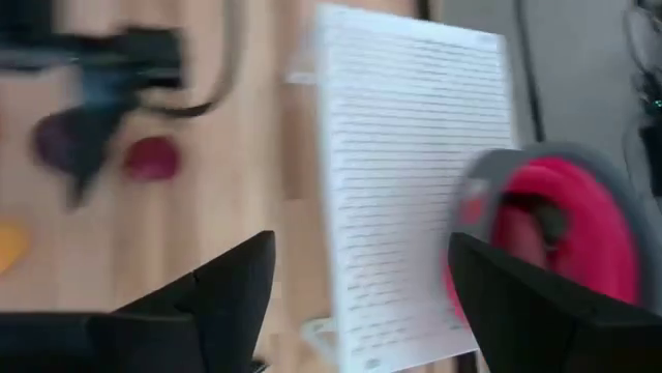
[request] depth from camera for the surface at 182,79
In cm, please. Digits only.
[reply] 20.7
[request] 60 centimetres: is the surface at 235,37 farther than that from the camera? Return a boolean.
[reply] False
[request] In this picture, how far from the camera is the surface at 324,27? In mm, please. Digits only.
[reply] 289
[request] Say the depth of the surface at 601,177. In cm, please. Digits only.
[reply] 28.6
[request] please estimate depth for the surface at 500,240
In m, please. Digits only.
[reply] 0.287
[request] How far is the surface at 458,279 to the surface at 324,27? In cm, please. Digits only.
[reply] 25.5
